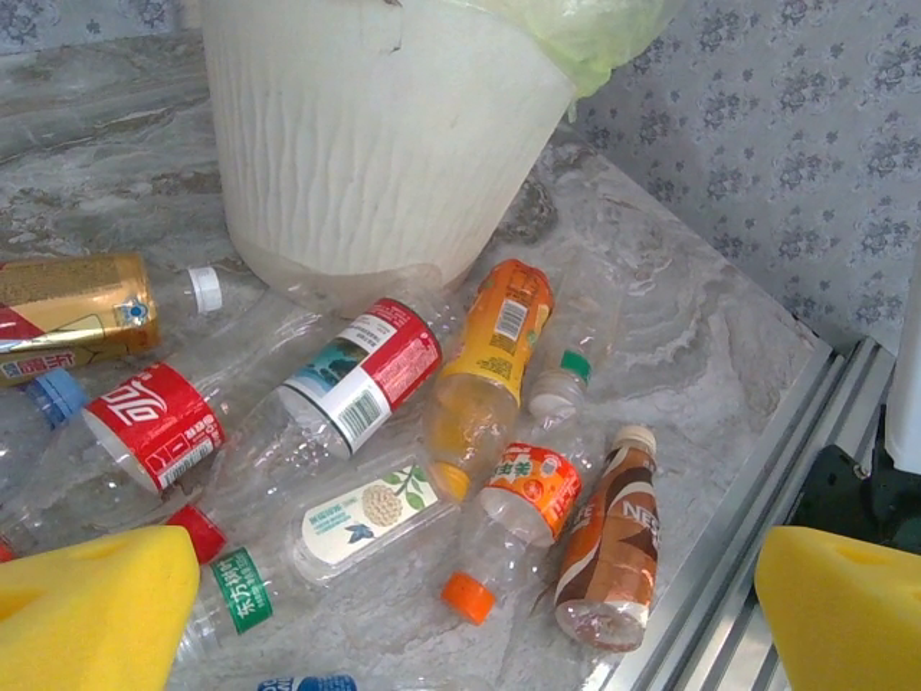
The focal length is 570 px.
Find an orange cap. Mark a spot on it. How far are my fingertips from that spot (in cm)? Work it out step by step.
Where the fingertips would meet: pixel (475, 558), depth ≈ 9.3 cm
Orange cap: pixel (465, 593), depth ≈ 33.2 cm
Forward = object depth - fingertip depth = 33.2 - 9.3 = 23.9 cm
Right of the fingertips ≈ -0.2 cm
Down from the fingertips ≈ 11.1 cm
Total distance = √(forward² + right² + down²) = √(23.9² + (-0.2)² + 11.1²) = 26.4 cm
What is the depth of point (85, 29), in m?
0.526
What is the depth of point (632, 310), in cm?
56.5
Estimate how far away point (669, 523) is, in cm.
43.9
